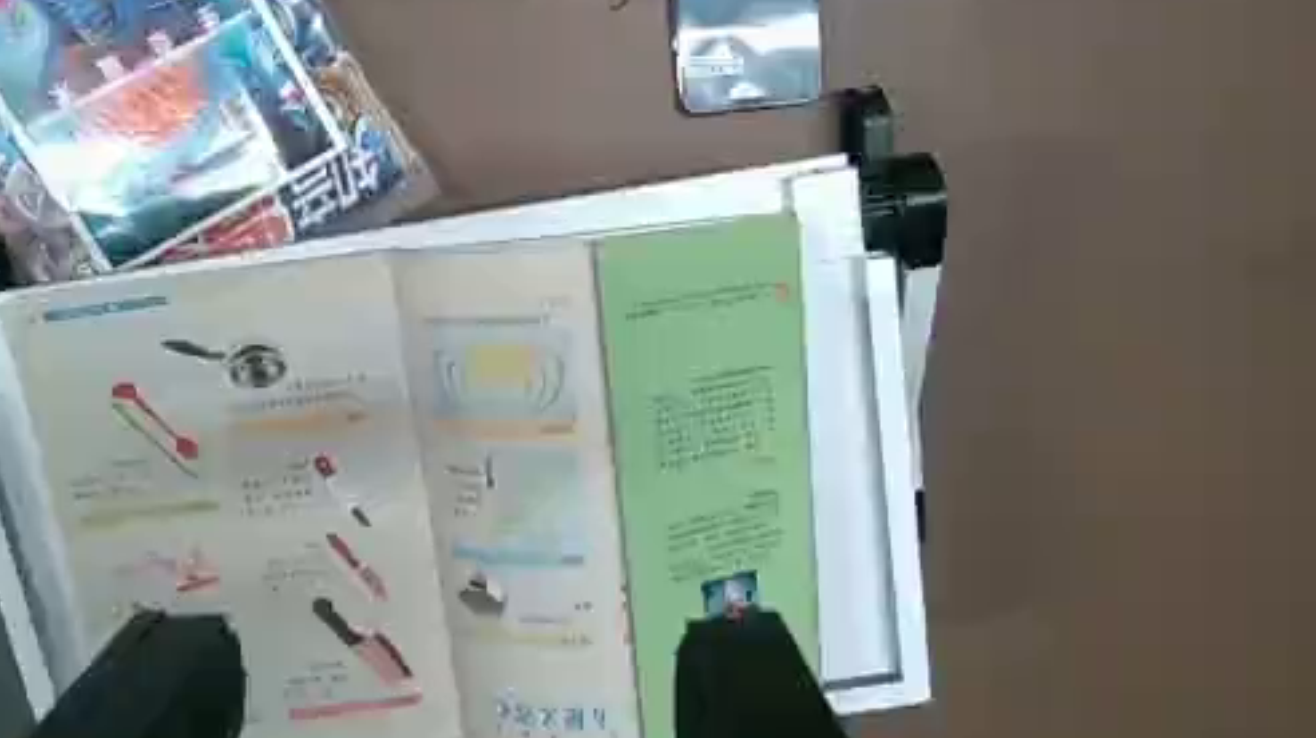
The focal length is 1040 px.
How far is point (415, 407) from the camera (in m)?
0.444
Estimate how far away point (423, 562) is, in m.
0.464
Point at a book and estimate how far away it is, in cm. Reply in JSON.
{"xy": [456, 477], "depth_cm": 43.5}
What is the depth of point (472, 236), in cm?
44.2
